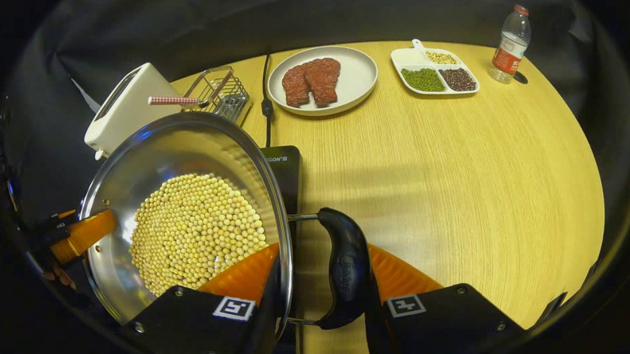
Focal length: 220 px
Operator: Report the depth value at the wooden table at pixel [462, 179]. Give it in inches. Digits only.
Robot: 10.0
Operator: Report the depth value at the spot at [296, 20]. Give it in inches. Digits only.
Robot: 14.4
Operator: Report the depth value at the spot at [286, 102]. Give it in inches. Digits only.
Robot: 14.1
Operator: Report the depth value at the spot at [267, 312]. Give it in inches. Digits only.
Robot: 2.8
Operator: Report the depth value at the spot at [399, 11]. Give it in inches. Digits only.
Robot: 12.3
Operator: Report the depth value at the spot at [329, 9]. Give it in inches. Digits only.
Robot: 13.1
